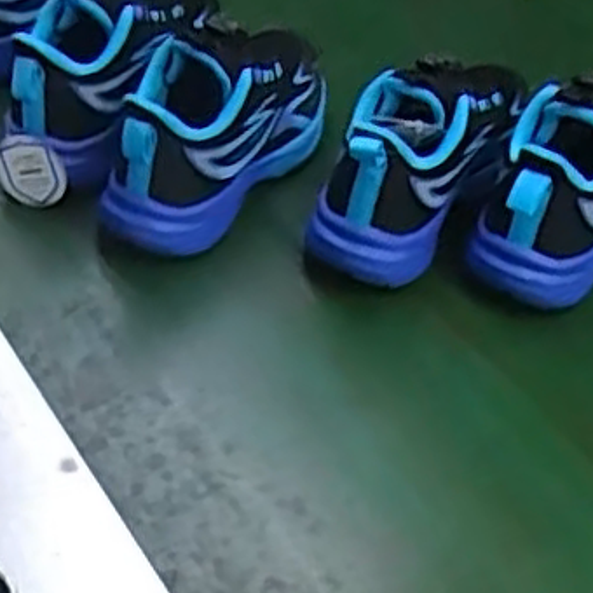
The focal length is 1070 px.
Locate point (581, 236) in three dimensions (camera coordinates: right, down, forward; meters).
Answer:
(0.167, -0.036, 0.642)

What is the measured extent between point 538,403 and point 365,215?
0.144m

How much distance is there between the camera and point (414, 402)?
60.6 cm

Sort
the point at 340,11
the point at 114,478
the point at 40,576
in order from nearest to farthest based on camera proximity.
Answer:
the point at 40,576 → the point at 114,478 → the point at 340,11

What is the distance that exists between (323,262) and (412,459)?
0.473 ft

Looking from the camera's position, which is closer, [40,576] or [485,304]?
[40,576]

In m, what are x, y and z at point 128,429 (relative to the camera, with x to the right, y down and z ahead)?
(-0.089, 0.071, 0.563)

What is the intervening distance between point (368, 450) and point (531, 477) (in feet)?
0.283

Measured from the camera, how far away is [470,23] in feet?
3.215

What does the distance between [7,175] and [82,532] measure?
275 millimetres

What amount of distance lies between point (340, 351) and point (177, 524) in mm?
154

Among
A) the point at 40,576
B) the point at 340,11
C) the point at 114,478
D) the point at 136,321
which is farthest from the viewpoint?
the point at 340,11

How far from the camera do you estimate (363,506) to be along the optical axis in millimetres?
545

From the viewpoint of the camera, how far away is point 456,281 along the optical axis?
67.2 centimetres

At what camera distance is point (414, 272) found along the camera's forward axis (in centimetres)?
65.8

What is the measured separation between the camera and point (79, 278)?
2.118 ft

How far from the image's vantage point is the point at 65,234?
2.205 ft

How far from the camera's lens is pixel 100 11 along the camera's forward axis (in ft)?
2.180

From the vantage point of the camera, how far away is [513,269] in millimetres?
651

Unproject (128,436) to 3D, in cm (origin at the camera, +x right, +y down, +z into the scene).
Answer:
(-8.9, 7.4, 56.0)

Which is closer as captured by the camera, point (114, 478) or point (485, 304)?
point (114, 478)

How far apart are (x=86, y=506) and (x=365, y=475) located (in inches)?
5.75

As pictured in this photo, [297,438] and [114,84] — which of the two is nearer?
[297,438]
